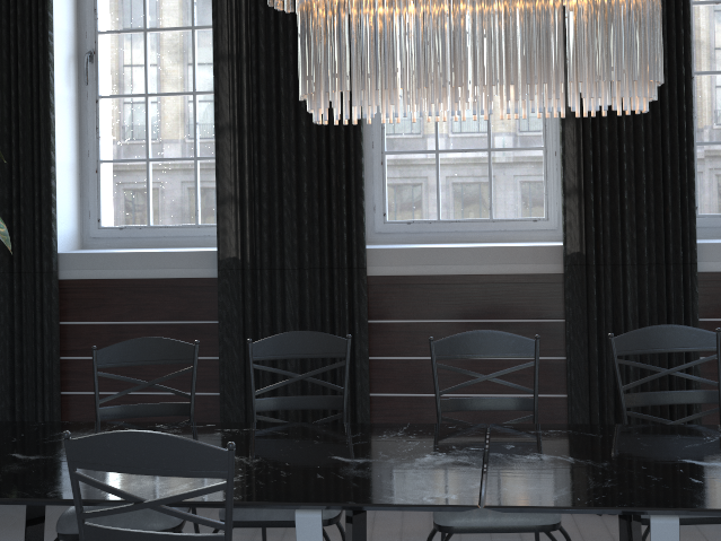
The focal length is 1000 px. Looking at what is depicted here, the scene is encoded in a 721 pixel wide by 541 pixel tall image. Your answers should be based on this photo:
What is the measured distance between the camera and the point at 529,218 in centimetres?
497

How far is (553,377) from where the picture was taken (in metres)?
4.69

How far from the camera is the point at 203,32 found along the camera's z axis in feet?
17.1

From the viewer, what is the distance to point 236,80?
4.74 meters

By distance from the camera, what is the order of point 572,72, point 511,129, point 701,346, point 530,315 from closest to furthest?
point 572,72 < point 701,346 < point 530,315 < point 511,129

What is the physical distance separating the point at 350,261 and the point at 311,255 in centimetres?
18

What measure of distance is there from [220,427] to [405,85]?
1.37 m

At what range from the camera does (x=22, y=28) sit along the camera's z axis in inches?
194

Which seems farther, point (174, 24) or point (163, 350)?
point (174, 24)

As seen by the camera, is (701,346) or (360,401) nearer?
(701,346)

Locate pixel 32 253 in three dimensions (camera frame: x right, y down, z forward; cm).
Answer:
(-162, -9, 499)

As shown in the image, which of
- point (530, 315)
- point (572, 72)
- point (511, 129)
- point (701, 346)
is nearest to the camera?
point (572, 72)

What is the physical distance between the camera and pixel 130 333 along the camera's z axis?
16.5ft

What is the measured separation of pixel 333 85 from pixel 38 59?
2681 millimetres

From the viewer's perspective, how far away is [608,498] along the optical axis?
2.54 meters

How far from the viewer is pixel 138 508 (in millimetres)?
2322

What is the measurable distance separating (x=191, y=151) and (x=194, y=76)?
1.31 ft

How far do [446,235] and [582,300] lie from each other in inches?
32.1

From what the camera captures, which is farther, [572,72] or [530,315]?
[530,315]

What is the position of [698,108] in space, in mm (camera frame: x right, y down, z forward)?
(1661, -789, 4817)

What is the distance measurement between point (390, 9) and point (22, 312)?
3.05m

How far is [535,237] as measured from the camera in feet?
16.3

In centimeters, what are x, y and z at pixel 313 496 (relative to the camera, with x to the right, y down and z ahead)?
(-12, 58, 264)
